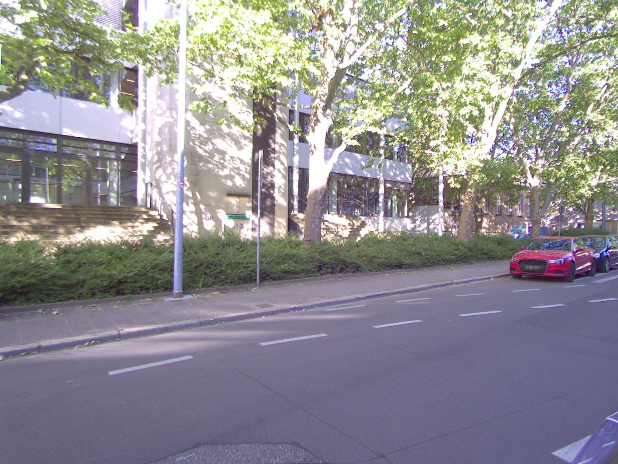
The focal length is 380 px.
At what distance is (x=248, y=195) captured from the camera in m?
18.3

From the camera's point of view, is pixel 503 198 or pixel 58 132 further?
pixel 503 198

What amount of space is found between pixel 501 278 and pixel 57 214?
1546 centimetres

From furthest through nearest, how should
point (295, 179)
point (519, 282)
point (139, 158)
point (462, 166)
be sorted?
point (295, 179)
point (139, 158)
point (462, 166)
point (519, 282)

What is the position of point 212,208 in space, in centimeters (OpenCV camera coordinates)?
(-435, -102, 1730)

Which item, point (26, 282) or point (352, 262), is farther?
point (352, 262)

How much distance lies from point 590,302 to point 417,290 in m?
3.69

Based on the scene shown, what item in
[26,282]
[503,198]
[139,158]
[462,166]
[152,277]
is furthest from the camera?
[503,198]

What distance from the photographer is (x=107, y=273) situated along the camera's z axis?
7.47m

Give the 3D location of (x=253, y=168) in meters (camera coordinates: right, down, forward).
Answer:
(-2.69, -2.95, 18.60)

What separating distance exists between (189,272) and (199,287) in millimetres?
614

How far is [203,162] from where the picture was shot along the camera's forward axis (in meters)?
16.9

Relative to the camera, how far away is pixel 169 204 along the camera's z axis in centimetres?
1652

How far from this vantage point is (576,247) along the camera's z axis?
1260 cm

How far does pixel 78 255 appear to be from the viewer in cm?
791

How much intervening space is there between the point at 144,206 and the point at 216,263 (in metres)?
8.52

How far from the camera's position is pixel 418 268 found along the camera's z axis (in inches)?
539

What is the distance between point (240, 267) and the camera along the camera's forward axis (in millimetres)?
9390

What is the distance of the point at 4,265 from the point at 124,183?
15936mm

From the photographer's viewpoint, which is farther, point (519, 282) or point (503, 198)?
point (503, 198)

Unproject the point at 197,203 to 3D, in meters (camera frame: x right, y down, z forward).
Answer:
(-4.88, -1.22, 16.84)

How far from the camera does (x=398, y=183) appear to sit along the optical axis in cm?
3362

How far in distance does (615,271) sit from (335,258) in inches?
452
